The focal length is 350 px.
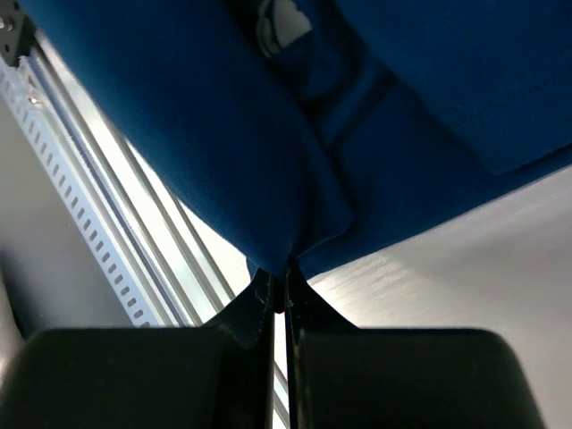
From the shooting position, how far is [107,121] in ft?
0.794

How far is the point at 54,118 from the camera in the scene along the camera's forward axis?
275 millimetres

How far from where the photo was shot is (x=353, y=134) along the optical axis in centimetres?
14.6

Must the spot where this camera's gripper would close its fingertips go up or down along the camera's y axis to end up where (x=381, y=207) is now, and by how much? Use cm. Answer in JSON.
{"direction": "up", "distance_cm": 2.4}

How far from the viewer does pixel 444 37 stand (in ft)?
0.374

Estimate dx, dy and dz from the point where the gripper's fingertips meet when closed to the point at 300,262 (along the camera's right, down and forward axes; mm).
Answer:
(10, 2, 19)

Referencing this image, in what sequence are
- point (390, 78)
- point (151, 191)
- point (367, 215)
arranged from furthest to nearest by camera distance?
point (151, 191)
point (367, 215)
point (390, 78)

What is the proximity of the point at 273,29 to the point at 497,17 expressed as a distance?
0.283ft

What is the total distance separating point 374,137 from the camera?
142 mm

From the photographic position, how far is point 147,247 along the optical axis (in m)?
0.254

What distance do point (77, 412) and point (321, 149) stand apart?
13.2 centimetres

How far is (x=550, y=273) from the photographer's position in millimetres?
121

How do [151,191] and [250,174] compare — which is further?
[151,191]

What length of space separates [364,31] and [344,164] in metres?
0.052

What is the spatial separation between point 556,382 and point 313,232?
107 millimetres

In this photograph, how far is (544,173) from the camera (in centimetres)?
11.4

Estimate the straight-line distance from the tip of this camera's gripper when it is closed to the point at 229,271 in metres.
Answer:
0.075

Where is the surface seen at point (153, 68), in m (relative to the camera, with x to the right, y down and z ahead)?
(-0.041, -0.046, 0.108)

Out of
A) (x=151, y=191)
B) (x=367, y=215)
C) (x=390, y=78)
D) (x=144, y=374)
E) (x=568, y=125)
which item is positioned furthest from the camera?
(x=151, y=191)

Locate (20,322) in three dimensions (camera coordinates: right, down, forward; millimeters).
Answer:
(-358, 145, 469)

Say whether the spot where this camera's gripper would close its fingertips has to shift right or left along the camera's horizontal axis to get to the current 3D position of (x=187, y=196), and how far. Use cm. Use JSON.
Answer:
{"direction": "left", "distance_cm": 3.1}

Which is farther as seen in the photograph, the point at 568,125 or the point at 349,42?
the point at 349,42

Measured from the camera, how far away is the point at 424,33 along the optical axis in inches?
4.58

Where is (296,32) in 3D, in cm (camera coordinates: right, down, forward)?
(0.5, -7.7, 14.6)

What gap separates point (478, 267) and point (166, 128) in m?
0.125

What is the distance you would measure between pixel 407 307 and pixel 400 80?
9.5cm
